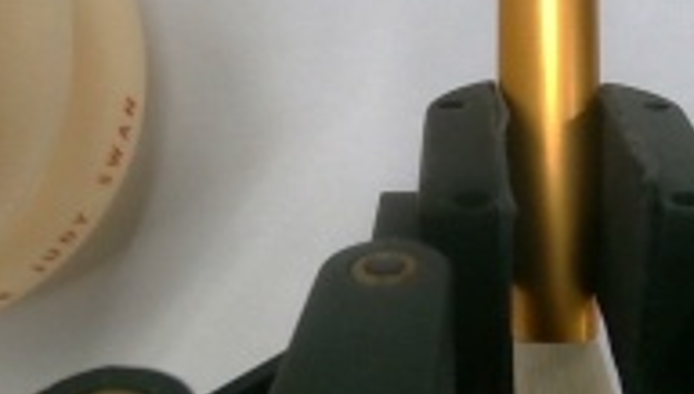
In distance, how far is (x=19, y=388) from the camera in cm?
18.0

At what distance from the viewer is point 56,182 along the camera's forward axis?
0.148 metres

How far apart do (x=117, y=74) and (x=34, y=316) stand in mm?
58

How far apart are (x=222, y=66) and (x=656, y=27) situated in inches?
3.78

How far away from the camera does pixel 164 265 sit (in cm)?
17.8

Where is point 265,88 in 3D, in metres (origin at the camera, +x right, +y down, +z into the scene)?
(-0.017, -0.023, 0.177)

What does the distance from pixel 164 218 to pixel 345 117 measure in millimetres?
44

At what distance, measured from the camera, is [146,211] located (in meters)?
0.179

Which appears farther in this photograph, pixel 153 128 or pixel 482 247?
pixel 153 128

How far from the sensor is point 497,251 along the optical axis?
0.083 meters

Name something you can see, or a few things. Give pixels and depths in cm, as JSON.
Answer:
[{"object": "makeup brush", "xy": [547, 157], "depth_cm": 10.2}]

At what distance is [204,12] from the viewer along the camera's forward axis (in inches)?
7.08

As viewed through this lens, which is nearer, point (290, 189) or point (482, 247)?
point (482, 247)

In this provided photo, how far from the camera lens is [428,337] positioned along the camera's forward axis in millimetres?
69

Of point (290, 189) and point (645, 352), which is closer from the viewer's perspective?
point (645, 352)

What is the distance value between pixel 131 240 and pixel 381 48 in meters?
0.067

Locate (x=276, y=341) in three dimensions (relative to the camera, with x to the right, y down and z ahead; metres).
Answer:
(-0.014, 0.031, 0.174)

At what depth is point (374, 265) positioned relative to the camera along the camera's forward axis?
0.081 m
